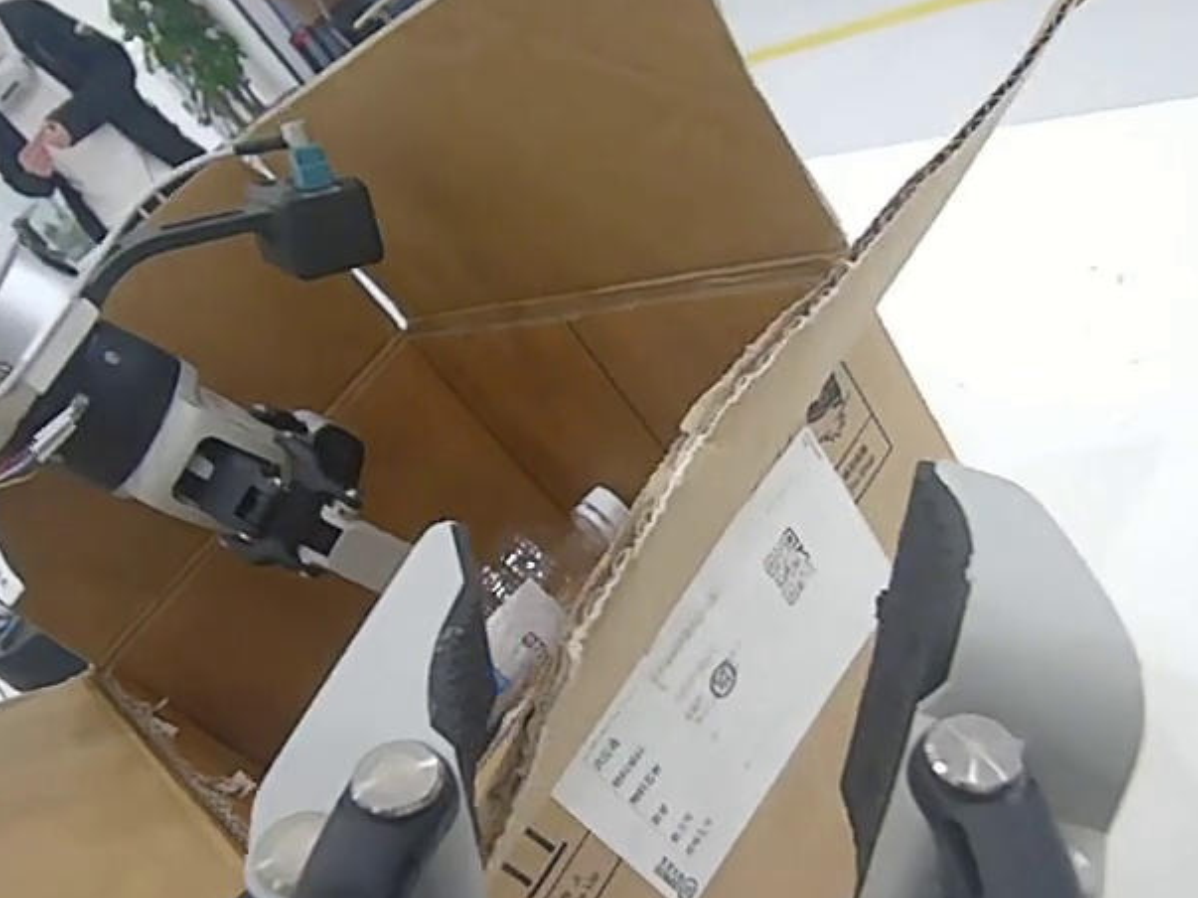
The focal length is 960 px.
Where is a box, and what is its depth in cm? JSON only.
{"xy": [553, 310], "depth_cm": 38.0}
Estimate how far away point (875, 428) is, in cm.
27.4
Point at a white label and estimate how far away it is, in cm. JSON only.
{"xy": [755, 646], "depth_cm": 25.8}
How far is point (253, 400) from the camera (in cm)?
42.8
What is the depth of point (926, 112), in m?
2.241
